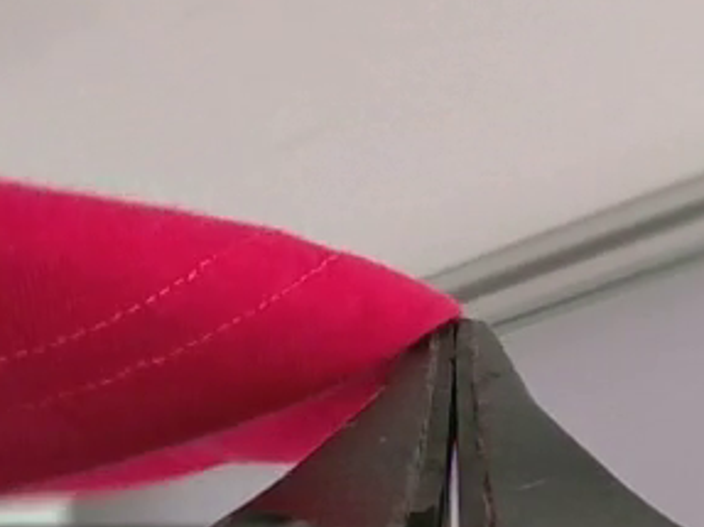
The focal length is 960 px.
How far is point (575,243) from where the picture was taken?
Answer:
58.9 centimeters.
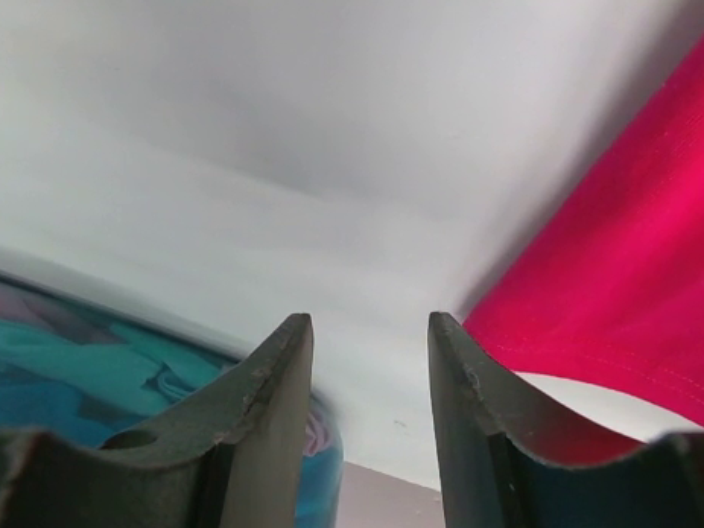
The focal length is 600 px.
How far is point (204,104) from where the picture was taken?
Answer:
16.1 centimeters.
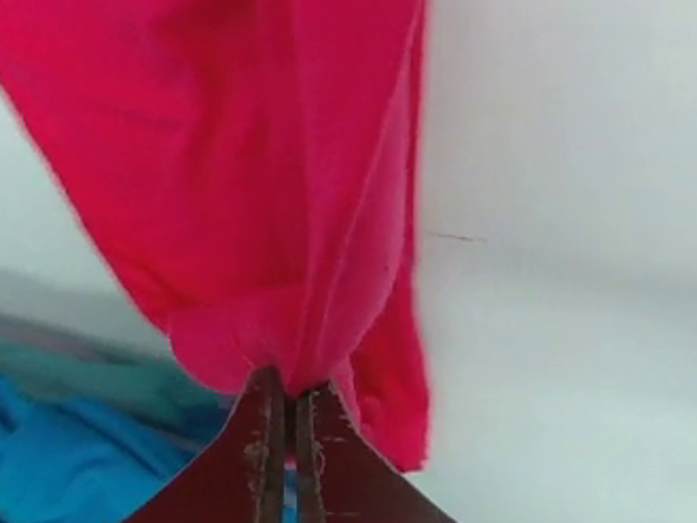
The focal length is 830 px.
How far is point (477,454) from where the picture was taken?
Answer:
40.8 centimeters.
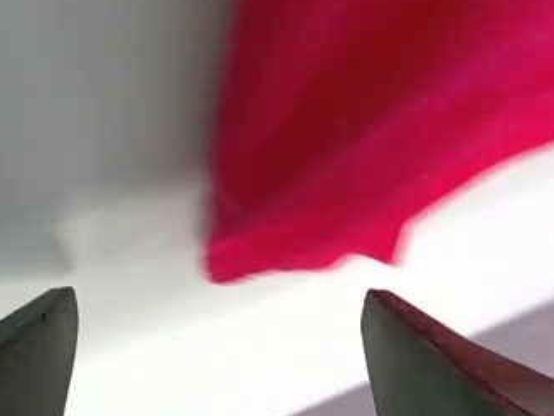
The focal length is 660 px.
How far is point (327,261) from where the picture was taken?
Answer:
18.7 centimeters.
